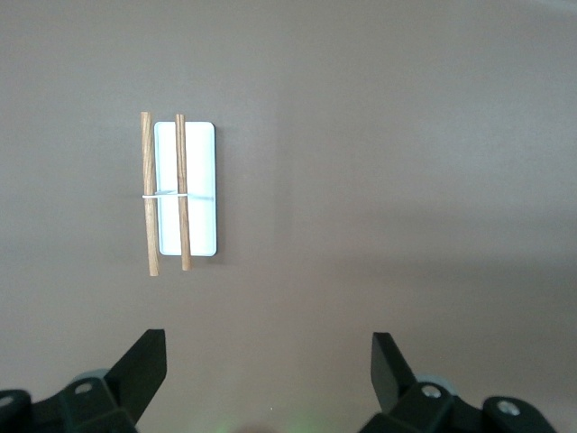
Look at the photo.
The rack at 203,162 and the spot at 175,362 sit about 394 millimetres from each other.
The camera is separated from the spot at 175,362 by 685 millimetres.
The distance from the spot at 16,267 to the spot at 380,366 is 776 millimetres.
In this image, the depth of the spot at 42,309 is roughly 679 millimetres.
Looking at the spot at 380,366 and the spot at 155,327, the one further back is the spot at 155,327.
A straight line from the spot at 155,327 to the spot at 82,76 would be 478 millimetres long.
The z-distance from the camera to the rack at 203,162 is 620 millimetres.
